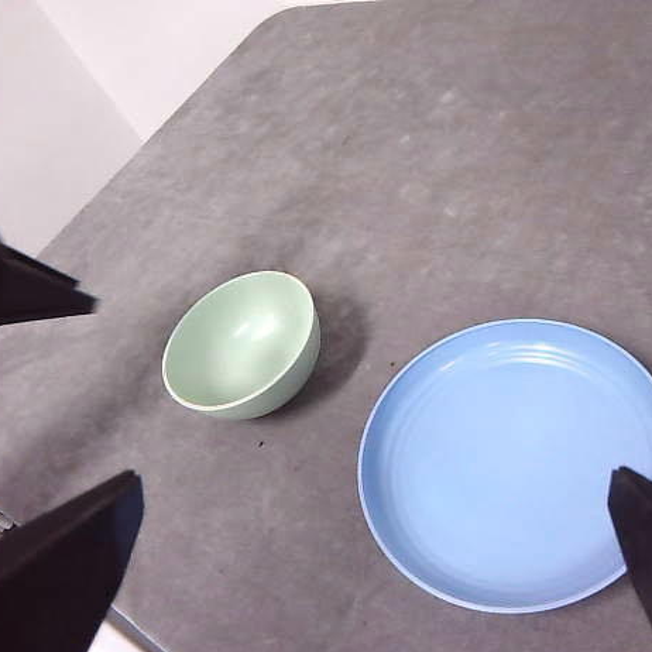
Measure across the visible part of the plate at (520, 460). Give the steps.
Actual size ≈ 19.7 cm
Opposite edges: (432, 593), (597, 334)
Size in pixels = √((597 - 432)² + (593 - 334)²) = 307 px
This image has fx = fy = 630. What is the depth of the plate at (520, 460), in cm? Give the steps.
Distance from the camera = focal length · actual size / size in pixels = 630 · 19.7 / 307 = 40.4 cm
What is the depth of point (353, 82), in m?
0.785
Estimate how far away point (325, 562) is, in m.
0.428
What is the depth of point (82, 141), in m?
1.391
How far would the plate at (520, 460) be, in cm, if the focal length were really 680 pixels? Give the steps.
Distance from the camera = focal length · actual size / size in pixels = 680 · 19.7 / 307 = 43.6 cm
